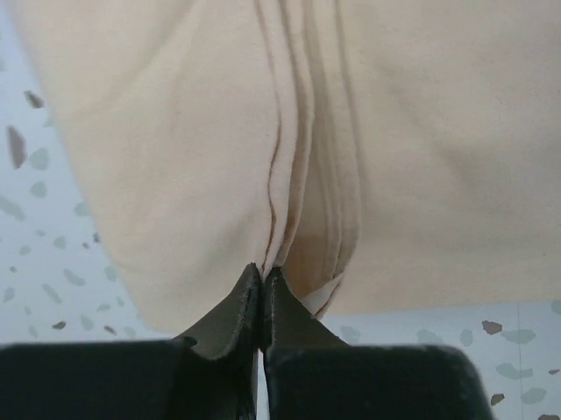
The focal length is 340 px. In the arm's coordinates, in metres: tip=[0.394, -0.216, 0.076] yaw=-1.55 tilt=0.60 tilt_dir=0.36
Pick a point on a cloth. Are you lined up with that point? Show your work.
Cloth: pixel (238, 131)
Where the gripper would land, going straight down: (279, 249)
Offset right in the image ≈ -0.022 m
Offset up in the image ≈ 0.057 m
Image right, in the arm's axes = (cos(yaw), sin(yaw)) = (cos(-1.55), sin(-1.55)) = (0.021, -1.000)
Image up, in the arm's axes = (-sin(yaw), cos(yaw)) = (1.000, 0.021)
Move = offset right * image right + offset up * image up = -0.022 * (0.021, -1.000) + 0.057 * (1.000, 0.021) = (0.057, 0.023) m
Goal = tip + move = (0.394, -0.216) + (0.057, 0.023) = (0.451, -0.193) m
Distance to move = sqrt(0.057^2 + 0.023^2) = 0.061 m
Lined up (within 0.02 m)? 0.061 >= 0.02, so no
